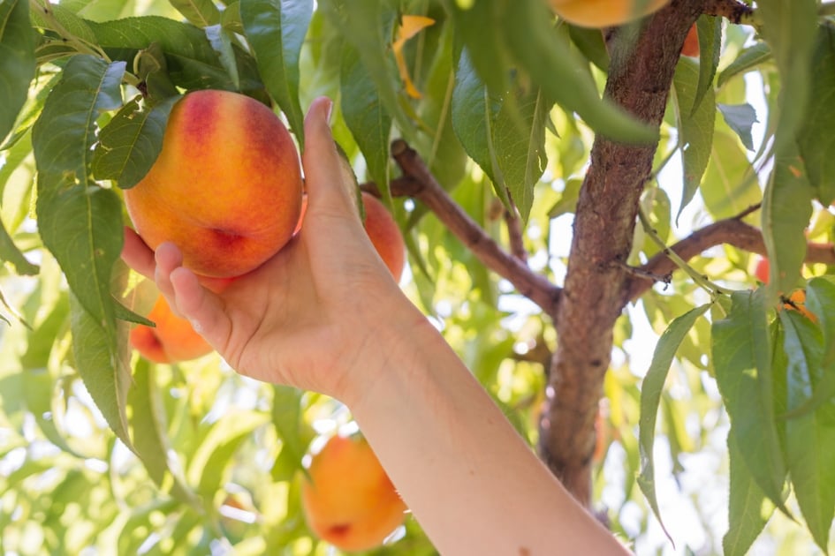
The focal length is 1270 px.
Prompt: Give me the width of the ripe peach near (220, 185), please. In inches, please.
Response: roughly 3.2 inches

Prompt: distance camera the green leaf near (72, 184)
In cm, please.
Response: roughly 49.8 centimeters

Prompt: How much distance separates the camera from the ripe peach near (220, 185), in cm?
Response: roughly 56.1 centimeters

